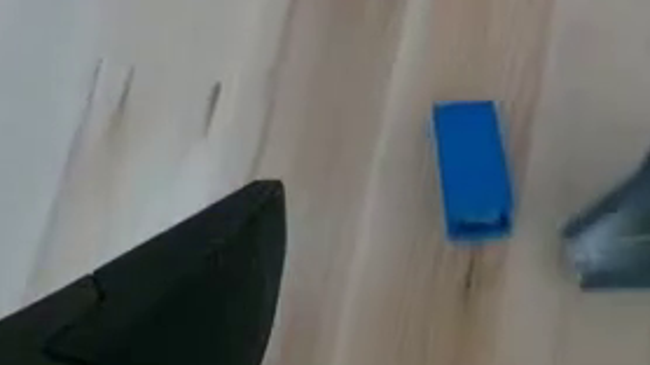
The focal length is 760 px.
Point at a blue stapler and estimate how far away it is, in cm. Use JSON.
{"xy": [471, 167], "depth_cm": 19.9}
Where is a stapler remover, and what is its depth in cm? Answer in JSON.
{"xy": [644, 211], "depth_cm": 20.4}
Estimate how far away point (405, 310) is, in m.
0.21
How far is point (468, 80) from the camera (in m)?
0.23
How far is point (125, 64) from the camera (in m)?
0.23
